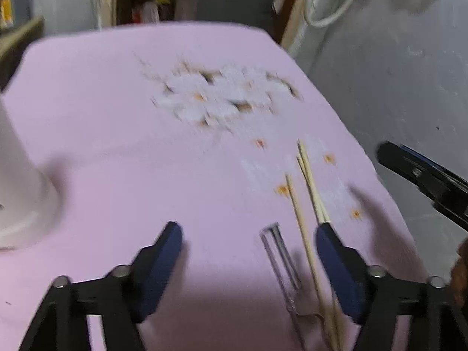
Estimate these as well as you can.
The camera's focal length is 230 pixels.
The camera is 15.0 cm above the work surface.
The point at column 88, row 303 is 6.7 cm above the work surface.
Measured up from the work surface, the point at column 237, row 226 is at 0.0 cm.
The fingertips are 3.0 cm off the work surface.
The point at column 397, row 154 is 7.1 cm above the work surface.
